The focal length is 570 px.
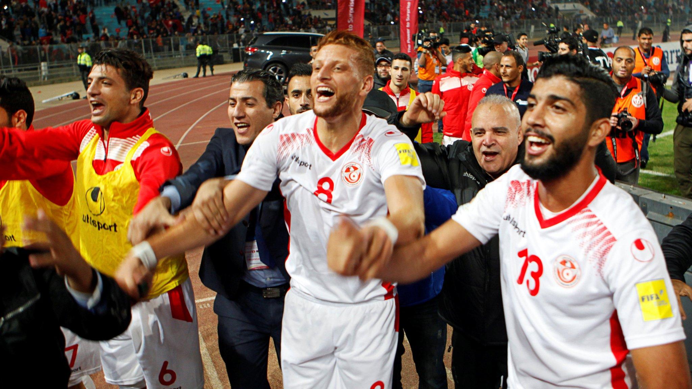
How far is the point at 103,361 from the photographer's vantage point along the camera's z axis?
360cm

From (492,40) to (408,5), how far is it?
14.8 ft

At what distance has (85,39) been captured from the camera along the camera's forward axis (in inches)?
1278

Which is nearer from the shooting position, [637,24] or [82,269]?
[82,269]

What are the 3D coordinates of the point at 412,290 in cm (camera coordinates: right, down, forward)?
(40, 57, 337)

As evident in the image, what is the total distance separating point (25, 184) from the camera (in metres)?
3.68

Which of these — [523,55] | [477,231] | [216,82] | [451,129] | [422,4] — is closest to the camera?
[477,231]

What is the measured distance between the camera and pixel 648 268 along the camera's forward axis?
5.98 feet

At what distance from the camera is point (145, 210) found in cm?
247

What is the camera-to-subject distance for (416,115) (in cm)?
311

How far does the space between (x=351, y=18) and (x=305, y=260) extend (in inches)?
459

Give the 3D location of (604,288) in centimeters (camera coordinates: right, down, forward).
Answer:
(88, 32, 194)

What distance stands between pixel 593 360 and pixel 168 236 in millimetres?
1722

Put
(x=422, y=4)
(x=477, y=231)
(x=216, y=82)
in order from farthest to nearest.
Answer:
(x=422, y=4) → (x=216, y=82) → (x=477, y=231)

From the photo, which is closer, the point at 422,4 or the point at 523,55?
the point at 523,55

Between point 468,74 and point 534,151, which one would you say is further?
point 468,74

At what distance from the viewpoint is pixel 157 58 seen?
106 ft

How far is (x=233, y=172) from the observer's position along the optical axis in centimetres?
334

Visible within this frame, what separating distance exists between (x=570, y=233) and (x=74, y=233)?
3.20m

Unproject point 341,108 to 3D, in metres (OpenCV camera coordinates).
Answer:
(-0.02, -0.41, 2.71)

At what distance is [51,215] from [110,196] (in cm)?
82

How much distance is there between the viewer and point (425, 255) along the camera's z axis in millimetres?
2258

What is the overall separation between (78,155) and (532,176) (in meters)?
2.77
